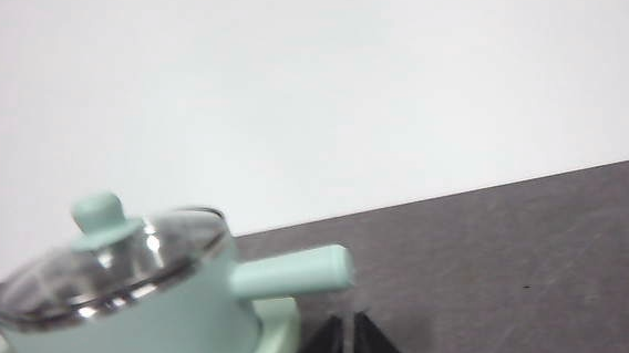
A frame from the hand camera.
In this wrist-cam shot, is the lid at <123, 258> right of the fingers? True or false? false
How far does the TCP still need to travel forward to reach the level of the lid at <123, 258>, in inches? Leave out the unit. 7.4
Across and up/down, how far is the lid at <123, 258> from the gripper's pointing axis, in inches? 5.7 left, 2.9 down
